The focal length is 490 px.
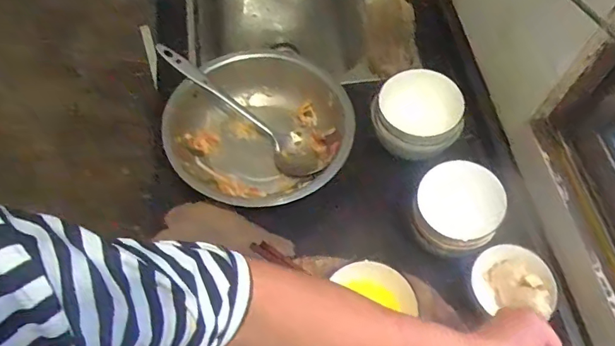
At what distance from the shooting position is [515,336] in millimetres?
434

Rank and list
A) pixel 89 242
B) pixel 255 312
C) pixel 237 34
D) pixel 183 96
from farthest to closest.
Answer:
pixel 237 34, pixel 183 96, pixel 255 312, pixel 89 242

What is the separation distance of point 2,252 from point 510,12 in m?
1.158

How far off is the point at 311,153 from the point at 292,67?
0.146 m

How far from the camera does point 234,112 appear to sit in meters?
0.770

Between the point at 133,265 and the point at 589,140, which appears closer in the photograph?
the point at 133,265

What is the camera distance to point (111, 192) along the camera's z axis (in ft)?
2.236

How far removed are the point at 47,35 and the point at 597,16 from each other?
593mm

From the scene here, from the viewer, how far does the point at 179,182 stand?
2.212 feet

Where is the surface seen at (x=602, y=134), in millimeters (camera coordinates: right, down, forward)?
(370, -49, 610)

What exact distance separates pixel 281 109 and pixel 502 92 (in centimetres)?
68.3

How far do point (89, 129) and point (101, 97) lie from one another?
5.4 cm

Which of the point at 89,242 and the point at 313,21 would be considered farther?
the point at 313,21

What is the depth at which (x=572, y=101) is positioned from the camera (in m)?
0.640

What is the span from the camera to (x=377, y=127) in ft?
2.452

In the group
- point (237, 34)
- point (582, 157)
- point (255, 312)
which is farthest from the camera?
point (237, 34)

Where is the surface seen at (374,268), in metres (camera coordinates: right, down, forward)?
(0.079, 0.112, 0.574)

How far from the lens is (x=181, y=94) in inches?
29.02

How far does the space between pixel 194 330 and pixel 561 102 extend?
56.0cm

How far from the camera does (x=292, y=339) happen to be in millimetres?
399

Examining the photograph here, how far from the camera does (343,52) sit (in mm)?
1430

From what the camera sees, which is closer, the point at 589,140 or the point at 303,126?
the point at 589,140

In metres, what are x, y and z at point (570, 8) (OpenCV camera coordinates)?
(0.587, -0.367, 1.087)
